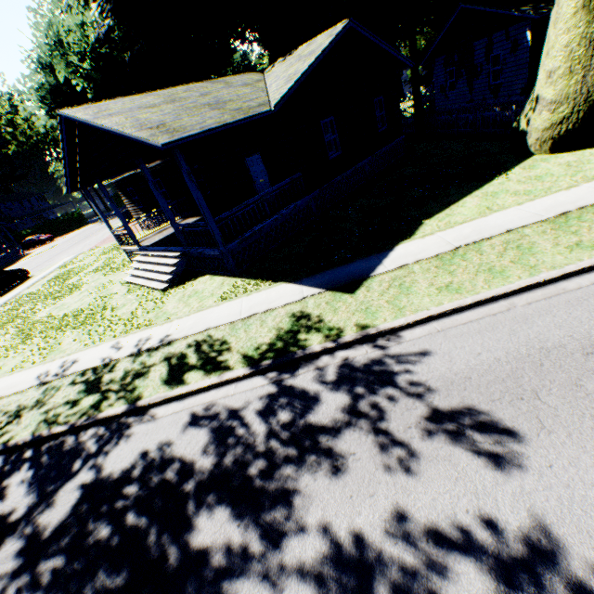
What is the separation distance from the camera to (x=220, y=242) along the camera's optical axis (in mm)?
9977

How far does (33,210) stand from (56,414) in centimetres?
8363

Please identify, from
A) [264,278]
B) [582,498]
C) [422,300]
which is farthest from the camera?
[264,278]

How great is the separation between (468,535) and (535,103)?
14414 mm

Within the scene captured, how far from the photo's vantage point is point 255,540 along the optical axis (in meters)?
3.51

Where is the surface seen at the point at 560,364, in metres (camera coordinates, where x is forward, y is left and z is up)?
(4.14, -3.67, -0.94)

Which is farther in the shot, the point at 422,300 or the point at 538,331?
the point at 422,300

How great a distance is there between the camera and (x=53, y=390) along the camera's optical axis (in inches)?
304

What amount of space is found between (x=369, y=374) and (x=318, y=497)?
2050mm

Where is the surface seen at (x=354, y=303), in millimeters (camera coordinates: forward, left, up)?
(6730, -1294, -158)

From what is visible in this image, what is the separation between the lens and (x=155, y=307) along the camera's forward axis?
10547mm

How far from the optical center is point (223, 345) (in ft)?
22.9

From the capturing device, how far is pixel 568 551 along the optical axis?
8.73 ft

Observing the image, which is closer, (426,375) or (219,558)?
(219,558)

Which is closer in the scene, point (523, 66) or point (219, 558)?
point (219, 558)

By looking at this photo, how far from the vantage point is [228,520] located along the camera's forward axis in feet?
12.4

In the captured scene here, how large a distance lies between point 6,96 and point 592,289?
102010 mm

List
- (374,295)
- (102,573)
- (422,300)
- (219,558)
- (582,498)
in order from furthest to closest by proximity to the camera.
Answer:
(374,295), (422,300), (102,573), (219,558), (582,498)

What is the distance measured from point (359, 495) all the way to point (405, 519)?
1.78ft

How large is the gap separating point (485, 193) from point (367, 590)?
35.8 feet

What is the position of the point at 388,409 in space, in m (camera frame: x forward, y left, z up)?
(4.39, -1.35, -1.67)

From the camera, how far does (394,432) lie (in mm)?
4062

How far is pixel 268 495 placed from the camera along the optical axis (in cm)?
390
